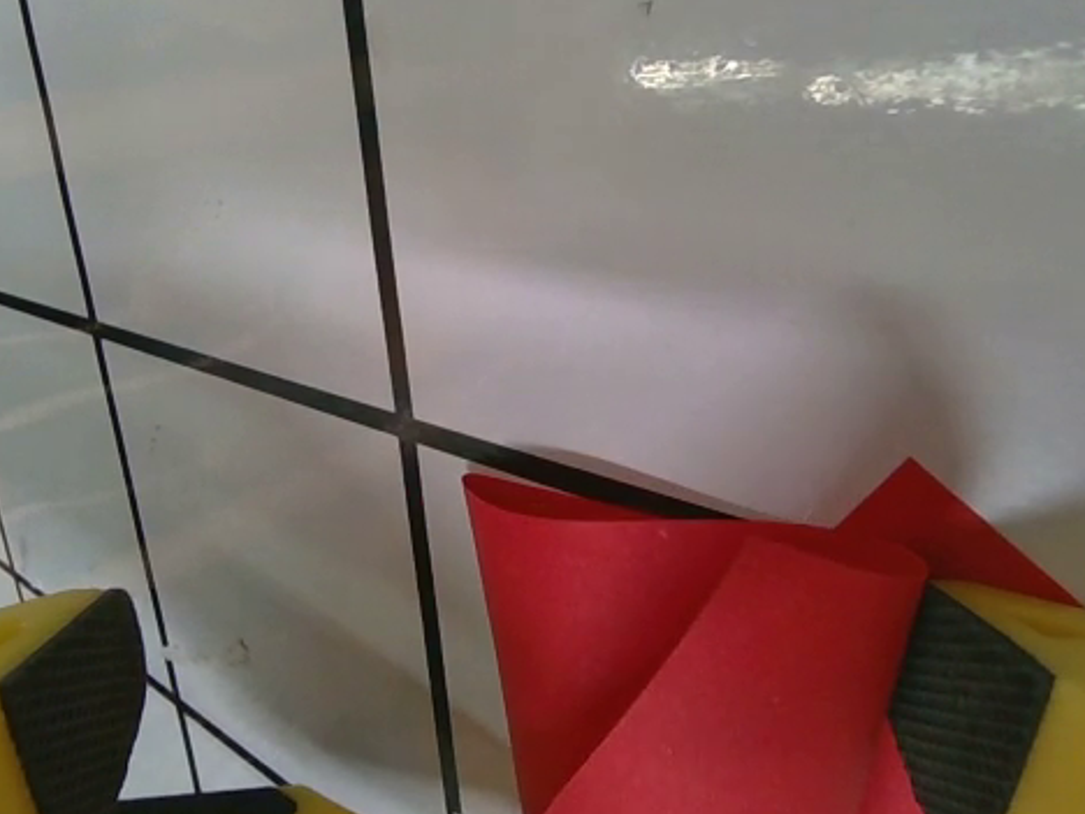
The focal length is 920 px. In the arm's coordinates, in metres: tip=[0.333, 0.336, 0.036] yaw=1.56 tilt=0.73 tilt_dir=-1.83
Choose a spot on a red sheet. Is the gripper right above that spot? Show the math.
Red sheet: at (701, 666)
Spot straight below the gripper: (623, 550)
Offset right in the picture ≈ 0.015 m
Offset up in the picture ≈ -0.004 m
Picture right, in the arm's axes = (cos(yaw), sin(yaw)) = (cos(1.56), sin(1.56)) = (0.011, 1.000)
Picture up, in the arm's axes = (-sin(yaw), cos(yaw)) = (-1.000, 0.011)
Move = offset right × picture right + offset up × picture up = 0.015 × (0.011, 1.000) + (-0.004) × (-1.000, 0.011) = (0.004, 0.015) m
Goal = tip + move = (0.333, 0.336) + (0.004, 0.015) = (0.337, 0.351) m
Length of the move = √(0.004² + 0.015²) = 0.016 m
Lined up (within 0.02 m)? 0.016 < 0.02, so yes
